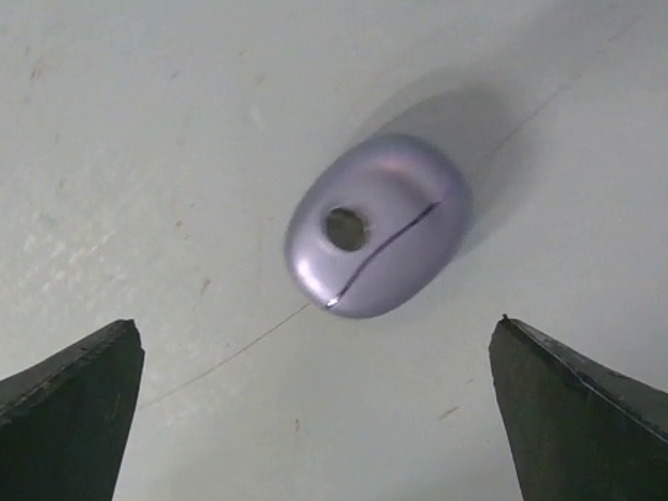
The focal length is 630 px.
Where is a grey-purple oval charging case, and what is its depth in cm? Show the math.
Location: (383, 211)
Edges: (307, 296), (446, 157)
Apparent size = √((446 − 307)² + (296 − 157)²) = 197 px
Real size ≈ 6.3 cm
Depth = focal length × real size ÷ apparent size = 630 × 6.3 ÷ 197 = 20.1 cm
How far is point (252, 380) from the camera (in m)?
0.258
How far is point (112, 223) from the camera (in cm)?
24.4
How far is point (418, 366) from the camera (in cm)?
23.4
